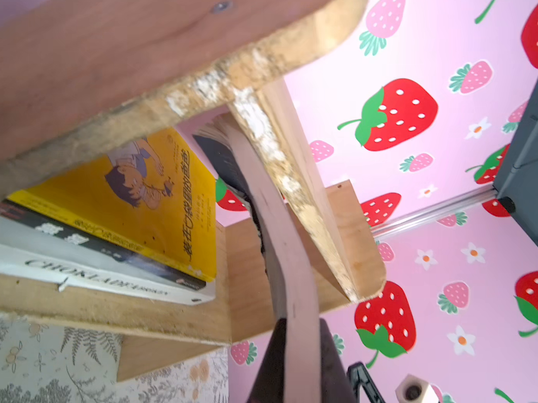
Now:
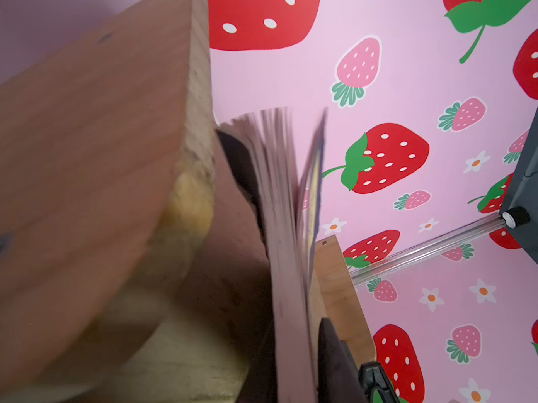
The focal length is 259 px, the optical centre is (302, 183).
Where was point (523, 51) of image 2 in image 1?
[531, 17]
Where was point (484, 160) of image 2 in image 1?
[485, 127]
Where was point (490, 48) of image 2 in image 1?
[503, 11]
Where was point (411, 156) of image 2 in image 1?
[421, 115]
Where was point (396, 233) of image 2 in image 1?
[398, 197]
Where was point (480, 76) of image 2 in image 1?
[491, 39]
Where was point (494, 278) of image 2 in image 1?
[484, 241]
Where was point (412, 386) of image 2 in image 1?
[405, 333]
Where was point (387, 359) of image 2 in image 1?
[383, 310]
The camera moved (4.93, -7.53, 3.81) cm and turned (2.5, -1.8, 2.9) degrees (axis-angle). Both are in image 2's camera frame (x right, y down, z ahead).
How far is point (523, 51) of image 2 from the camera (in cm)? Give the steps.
Match in image 1: (531, 17)
Lens distortion: small, but non-square pixels can throw off triangulation
Depth ≈ 42.1 cm
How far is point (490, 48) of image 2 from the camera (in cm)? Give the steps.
Match in image 1: (503, 11)
Lens distortion: small, but non-square pixels can throw off triangulation
Depth ≈ 40.3 cm
